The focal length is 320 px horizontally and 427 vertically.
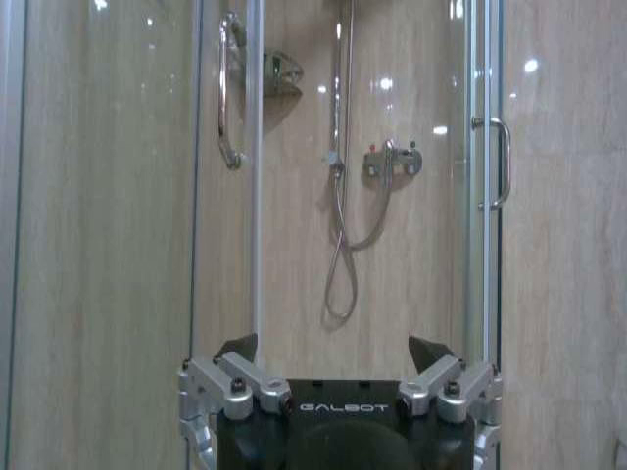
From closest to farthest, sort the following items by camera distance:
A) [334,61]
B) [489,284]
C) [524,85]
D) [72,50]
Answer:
[72,50]
[489,284]
[524,85]
[334,61]

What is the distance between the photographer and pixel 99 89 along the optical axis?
20.92 inches

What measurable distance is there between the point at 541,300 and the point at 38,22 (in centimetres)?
129.7

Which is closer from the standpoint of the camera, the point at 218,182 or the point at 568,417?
the point at 218,182

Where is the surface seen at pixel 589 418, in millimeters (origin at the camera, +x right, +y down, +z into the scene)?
(777, 387, 905)

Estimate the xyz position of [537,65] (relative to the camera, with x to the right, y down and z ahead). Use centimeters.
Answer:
(70.5, -41.9, 101.5)

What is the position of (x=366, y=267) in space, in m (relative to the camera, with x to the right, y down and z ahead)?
(0.171, 0.076, 1.114)

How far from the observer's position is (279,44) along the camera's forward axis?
1.27 meters

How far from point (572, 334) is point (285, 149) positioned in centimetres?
104.1

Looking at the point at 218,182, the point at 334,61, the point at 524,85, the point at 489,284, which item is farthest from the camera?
the point at 334,61

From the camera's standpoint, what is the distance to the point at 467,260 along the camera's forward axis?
2.481 feet

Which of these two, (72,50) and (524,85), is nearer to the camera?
(72,50)

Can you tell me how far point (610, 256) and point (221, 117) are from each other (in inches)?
43.89

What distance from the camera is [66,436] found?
494mm

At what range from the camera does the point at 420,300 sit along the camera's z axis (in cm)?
105.7

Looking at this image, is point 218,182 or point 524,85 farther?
point 524,85

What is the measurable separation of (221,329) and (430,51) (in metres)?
1.04

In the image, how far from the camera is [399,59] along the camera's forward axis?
113.7 cm

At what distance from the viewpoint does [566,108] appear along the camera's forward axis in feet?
3.22

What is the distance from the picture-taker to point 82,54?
54.7cm

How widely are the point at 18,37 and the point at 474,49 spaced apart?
89.1 cm

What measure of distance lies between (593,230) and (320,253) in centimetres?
84.0

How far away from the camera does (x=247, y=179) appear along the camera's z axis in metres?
0.44
